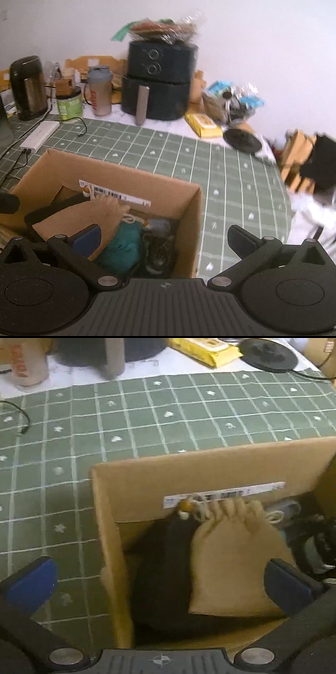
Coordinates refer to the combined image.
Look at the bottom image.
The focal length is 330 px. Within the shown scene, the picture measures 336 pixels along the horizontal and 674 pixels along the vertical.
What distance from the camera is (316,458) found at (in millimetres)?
310

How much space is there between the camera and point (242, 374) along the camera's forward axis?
0.646 m

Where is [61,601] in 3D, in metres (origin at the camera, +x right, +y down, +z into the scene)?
(-0.125, 0.114, 0.357)

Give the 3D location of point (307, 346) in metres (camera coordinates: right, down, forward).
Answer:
(0.518, -0.577, 1.004)

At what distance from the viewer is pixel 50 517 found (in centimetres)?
42.2

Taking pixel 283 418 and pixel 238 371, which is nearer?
pixel 283 418

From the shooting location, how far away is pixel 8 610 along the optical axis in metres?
0.077

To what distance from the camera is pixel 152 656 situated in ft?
0.206

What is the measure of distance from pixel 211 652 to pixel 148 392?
0.580 metres

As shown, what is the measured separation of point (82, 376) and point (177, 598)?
0.534m

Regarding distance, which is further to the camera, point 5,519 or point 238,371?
point 238,371

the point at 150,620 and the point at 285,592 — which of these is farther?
the point at 150,620

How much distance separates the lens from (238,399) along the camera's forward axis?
1.936 ft

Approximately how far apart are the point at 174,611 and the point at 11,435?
436mm

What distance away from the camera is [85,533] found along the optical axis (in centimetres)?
41.1

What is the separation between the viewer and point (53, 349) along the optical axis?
26.60 inches

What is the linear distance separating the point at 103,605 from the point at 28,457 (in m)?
0.272
